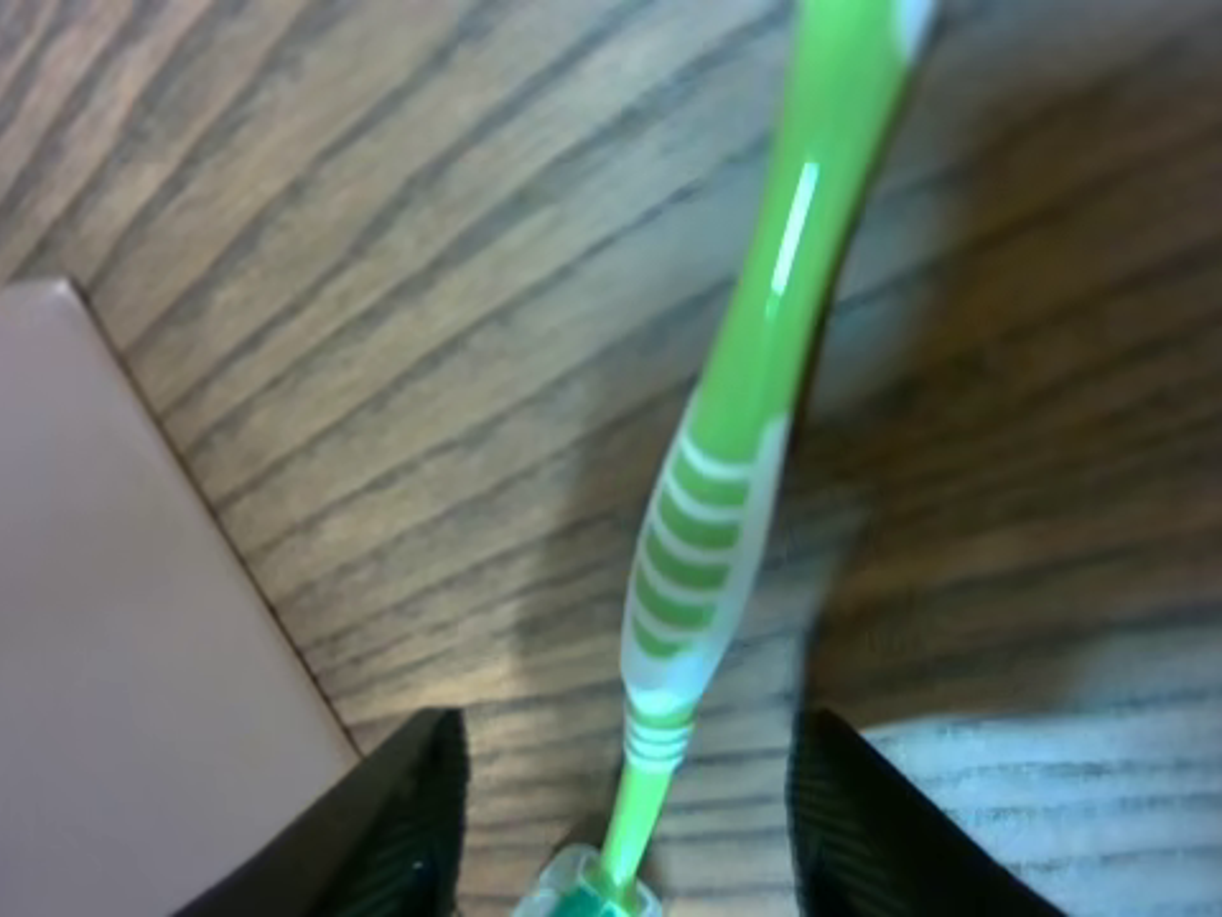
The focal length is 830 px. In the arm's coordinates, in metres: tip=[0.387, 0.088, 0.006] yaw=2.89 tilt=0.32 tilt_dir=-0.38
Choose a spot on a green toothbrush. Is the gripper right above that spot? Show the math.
Green toothbrush: at (703, 536)
Where the gripper would land: (631, 717)
Error right in the image ≈ 0.009 m
Error up in the image ≈ 0.027 m
Image right, in the arm's axes = (cos(yaw), sin(yaw)) = (cos(2.89), sin(2.89)) = (-0.969, 0.249)
Image up, in the arm's axes = (-sin(yaw), cos(yaw)) = (-0.249, -0.969)
Move = error right × image right + error up × image up = 0.009 × (-0.969, 0.249) + 0.027 × (-0.249, -0.969) = (-0.015, -0.024) m
Goal = tip + move = (0.387, 0.088) + (-0.015, -0.024) = (0.372, 0.064) m
Length of the move = √((-0.015)² + (-0.024)²) = 0.028 m
Lined up (within 0.02 m)? 0.028 ≥ 0.02, so no
